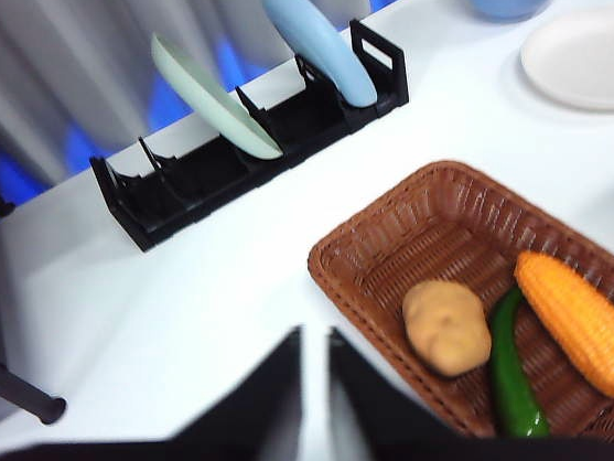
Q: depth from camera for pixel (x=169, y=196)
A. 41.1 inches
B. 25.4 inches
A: B
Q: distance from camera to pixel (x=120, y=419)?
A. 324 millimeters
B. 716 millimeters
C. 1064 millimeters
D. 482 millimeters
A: D
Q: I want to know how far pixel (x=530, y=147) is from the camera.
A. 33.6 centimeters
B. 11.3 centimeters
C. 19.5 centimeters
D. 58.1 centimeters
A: D
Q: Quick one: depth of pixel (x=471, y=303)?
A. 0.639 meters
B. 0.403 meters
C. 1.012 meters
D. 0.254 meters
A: B
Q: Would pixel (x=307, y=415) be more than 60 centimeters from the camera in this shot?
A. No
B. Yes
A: A
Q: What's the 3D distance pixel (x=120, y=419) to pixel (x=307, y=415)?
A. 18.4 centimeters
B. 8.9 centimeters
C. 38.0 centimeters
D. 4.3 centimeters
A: A
